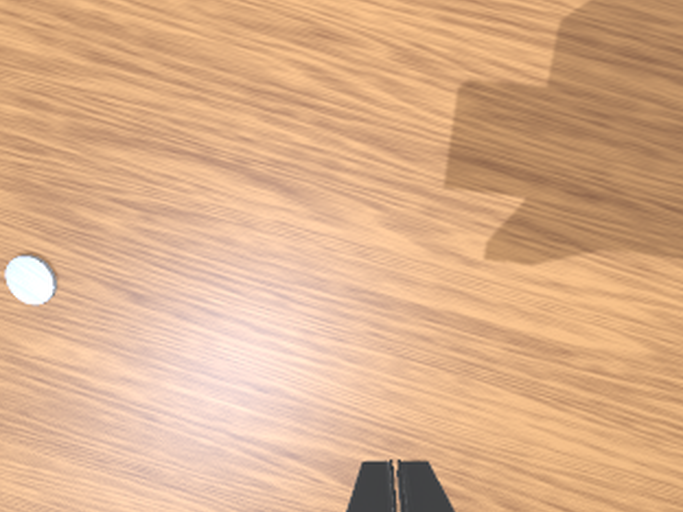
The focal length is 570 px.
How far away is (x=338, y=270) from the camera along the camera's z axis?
0.622 feet

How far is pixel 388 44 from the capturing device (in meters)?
0.17

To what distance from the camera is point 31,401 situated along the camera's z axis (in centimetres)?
22.5

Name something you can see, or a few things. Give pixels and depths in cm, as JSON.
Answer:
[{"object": "coin", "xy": [31, 278], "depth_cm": 20.7}]

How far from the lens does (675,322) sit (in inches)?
6.91

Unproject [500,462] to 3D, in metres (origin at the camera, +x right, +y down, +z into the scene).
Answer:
(0.057, 0.074, 0.199)

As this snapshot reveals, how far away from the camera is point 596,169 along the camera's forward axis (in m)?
0.17

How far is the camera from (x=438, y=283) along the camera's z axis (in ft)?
0.61

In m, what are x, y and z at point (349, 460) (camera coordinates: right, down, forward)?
(0.003, 0.077, 0.209)

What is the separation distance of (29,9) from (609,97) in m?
0.18

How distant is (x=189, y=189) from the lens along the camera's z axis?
0.19m

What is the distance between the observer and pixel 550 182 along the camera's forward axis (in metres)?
0.17
